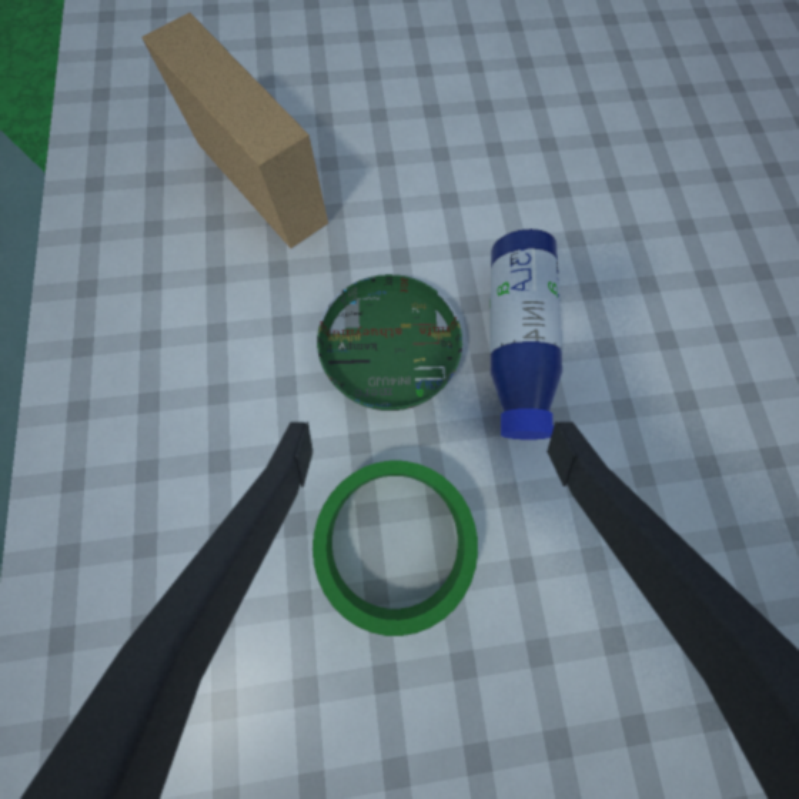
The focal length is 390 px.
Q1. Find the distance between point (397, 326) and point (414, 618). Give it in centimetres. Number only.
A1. 18

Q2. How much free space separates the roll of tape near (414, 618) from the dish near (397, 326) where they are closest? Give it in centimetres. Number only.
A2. 3

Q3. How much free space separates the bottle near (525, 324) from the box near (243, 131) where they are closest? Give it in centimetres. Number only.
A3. 12

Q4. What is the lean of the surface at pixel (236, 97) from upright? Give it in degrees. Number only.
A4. 90

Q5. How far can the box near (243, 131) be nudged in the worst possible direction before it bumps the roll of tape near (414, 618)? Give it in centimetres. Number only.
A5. 17

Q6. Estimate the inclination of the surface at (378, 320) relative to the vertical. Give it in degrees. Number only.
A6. 90

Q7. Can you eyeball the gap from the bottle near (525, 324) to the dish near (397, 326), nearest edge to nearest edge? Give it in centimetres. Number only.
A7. 2

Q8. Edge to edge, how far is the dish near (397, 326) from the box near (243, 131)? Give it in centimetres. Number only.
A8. 6

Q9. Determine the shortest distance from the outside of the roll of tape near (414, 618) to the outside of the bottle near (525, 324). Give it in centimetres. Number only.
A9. 4

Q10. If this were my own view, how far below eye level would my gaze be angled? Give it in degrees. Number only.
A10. 75

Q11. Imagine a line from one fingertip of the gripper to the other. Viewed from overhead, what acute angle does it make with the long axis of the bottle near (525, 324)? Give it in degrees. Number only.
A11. 86

